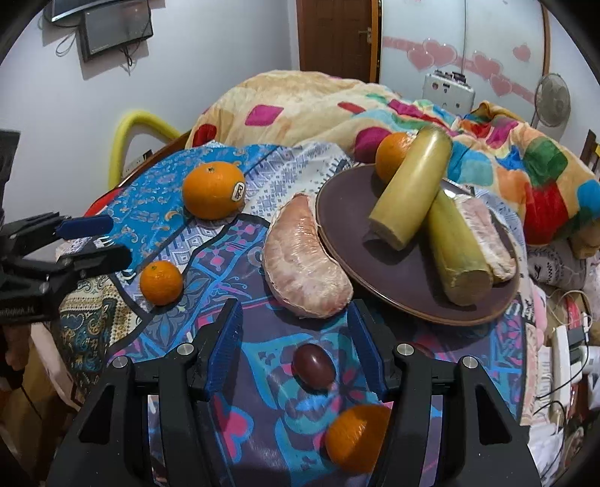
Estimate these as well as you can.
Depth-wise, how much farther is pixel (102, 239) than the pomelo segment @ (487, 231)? ~55 mm
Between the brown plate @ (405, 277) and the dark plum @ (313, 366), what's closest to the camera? the dark plum
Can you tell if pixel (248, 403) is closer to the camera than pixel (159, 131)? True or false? true
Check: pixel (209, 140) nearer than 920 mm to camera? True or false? true
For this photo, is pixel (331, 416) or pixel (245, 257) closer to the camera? pixel (331, 416)
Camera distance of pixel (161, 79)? ~910 mm
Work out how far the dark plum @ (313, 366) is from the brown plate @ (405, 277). ~90 mm
